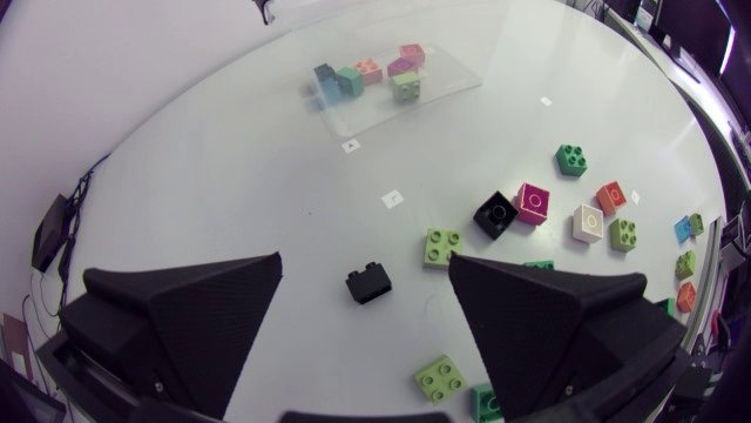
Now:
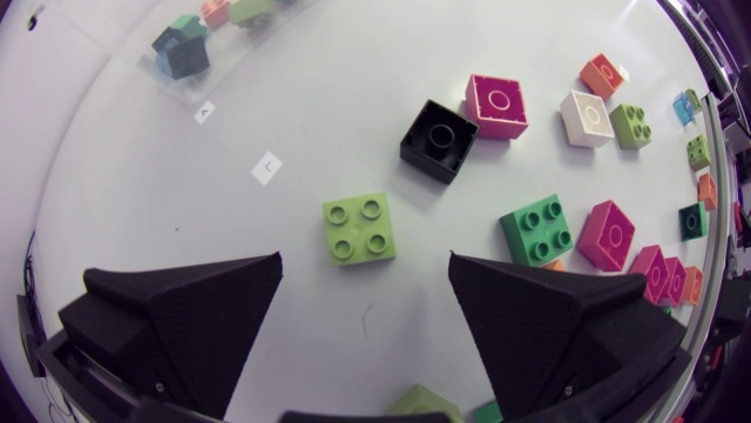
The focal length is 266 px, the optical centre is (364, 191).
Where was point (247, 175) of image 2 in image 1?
[377, 199]
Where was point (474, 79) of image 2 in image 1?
[525, 185]
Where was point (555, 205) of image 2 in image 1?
[550, 265]
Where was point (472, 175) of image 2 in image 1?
[508, 239]
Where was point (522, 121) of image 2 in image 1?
[544, 215]
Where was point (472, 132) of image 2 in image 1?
[515, 214]
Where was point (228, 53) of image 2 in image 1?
[379, 113]
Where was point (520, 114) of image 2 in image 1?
[544, 211]
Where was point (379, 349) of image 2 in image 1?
[430, 323]
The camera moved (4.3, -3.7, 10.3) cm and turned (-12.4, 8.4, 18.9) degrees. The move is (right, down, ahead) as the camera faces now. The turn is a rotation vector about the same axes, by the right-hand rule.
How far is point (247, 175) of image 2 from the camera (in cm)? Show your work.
Same point in image 1: (377, 199)
Lens distortion: too large to triangulate
Depth ≈ 15.9 cm
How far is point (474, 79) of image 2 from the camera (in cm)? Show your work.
Same point in image 1: (525, 185)
Lens distortion: too large to triangulate
Depth ≈ 13.3 cm
